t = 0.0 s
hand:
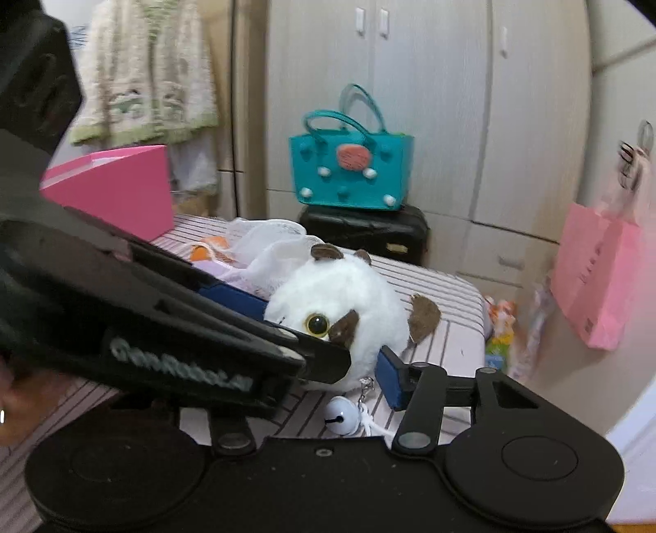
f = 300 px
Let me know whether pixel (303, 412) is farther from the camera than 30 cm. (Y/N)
N

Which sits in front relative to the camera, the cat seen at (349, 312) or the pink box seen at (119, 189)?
The cat

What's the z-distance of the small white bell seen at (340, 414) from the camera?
14.7 cm

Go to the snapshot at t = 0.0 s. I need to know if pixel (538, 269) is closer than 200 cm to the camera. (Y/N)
Y

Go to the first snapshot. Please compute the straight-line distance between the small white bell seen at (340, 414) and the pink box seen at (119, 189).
30.3 cm

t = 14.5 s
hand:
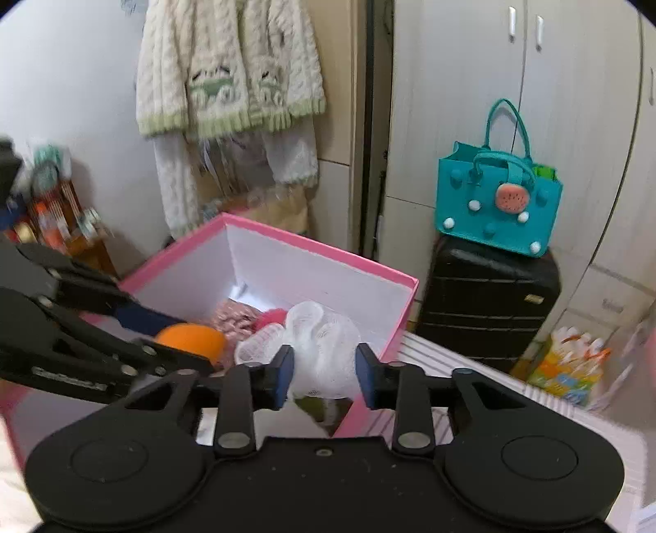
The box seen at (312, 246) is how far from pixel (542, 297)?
65.8 cm

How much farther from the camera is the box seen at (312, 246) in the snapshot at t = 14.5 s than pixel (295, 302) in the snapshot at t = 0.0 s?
11.9 cm

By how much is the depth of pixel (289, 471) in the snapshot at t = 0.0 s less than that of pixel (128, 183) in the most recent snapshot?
106.8 cm

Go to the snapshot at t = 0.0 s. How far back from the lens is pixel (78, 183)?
20.9 cm

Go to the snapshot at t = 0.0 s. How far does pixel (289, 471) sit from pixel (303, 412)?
11.5 cm

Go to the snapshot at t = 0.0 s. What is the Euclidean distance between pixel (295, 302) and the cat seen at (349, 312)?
2.5 cm

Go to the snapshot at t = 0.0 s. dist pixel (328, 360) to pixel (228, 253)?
12.9 cm

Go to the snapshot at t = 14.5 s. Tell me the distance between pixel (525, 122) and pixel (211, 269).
80.0 cm

